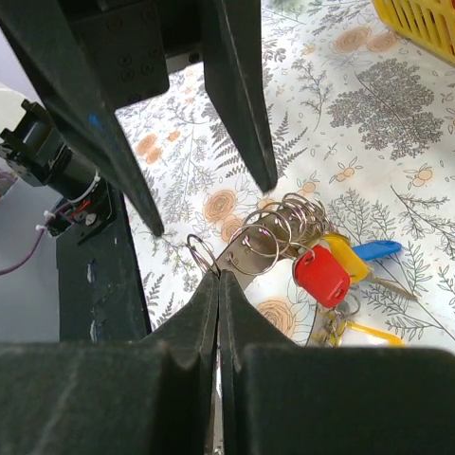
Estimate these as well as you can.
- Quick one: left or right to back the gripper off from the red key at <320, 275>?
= left
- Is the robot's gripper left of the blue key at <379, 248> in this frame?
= yes
